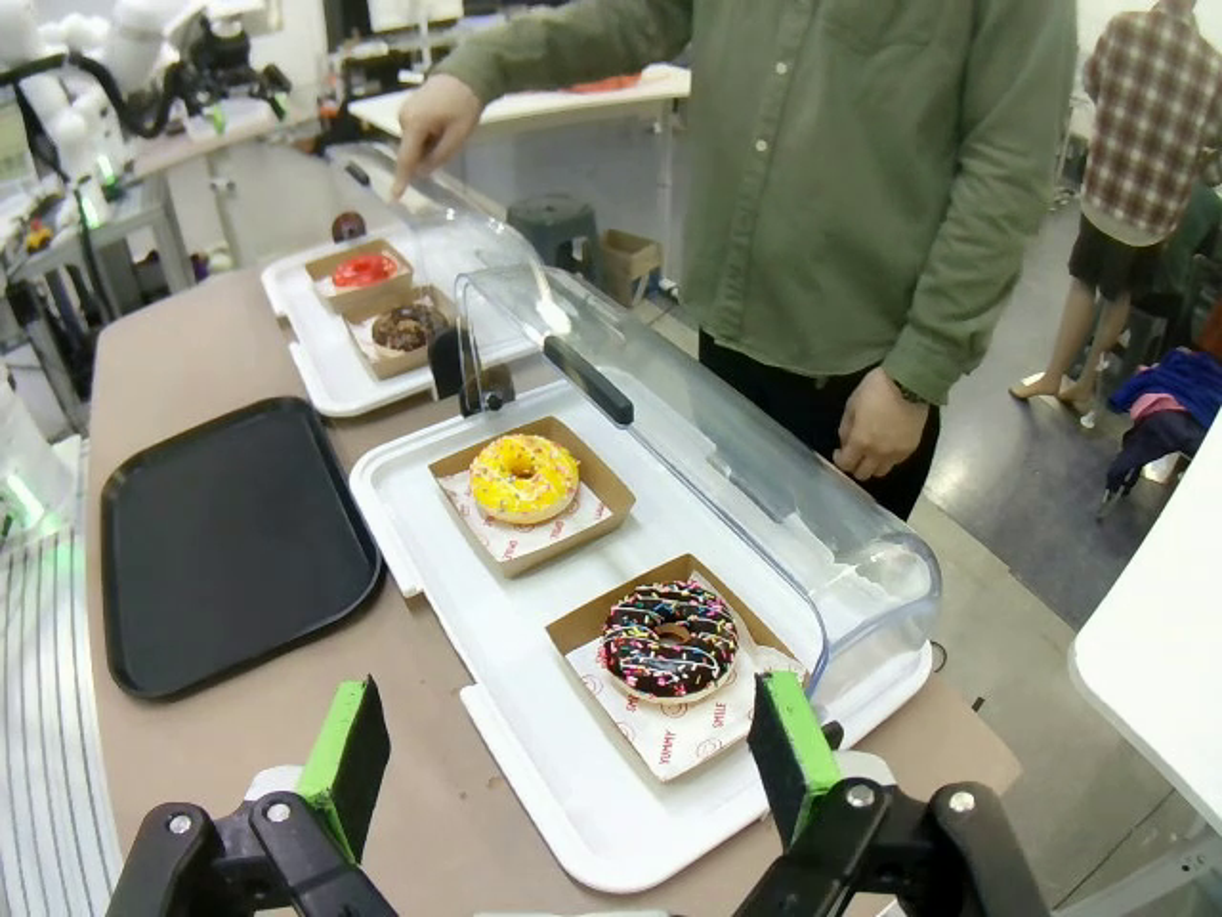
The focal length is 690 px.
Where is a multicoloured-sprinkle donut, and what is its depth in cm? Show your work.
Position in the image: (669, 648)
Edge pixels: (600, 641), (737, 641)
Apparent size = 737 - 600 = 137 px
Physical size ~ 9.3 cm
Depth = focal length * physical size / apparent size = 690 * 9.3 / 137 = 46.8 cm
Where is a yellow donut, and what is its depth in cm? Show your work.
Position in the image: (524, 476)
Edge pixels: (470, 479), (577, 479)
Apparent size = 577 - 470 = 107 px
Physical size ~ 9.1 cm
Depth = focal length * physical size / apparent size = 690 * 9.1 / 107 = 58.7 cm
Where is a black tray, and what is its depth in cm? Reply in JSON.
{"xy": [239, 549], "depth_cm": 56.6}
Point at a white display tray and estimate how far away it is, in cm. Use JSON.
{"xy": [621, 830], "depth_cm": 38.8}
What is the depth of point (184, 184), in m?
2.390
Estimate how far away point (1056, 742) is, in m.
1.186
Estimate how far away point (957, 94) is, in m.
0.474
